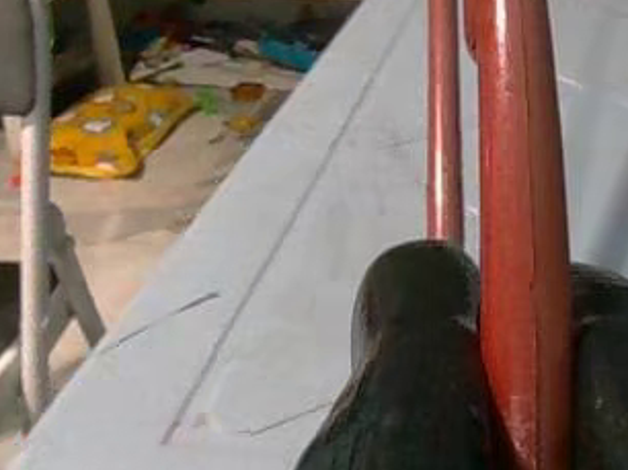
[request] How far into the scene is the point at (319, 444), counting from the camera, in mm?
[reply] 68 mm from the camera.
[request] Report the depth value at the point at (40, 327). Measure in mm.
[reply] I'd estimate 743 mm.
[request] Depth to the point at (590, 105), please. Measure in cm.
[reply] 34.0 cm.
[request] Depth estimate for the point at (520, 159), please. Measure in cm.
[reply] I'd say 7.5 cm.
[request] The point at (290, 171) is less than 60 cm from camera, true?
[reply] yes
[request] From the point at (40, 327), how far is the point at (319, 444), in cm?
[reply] 71.4 cm
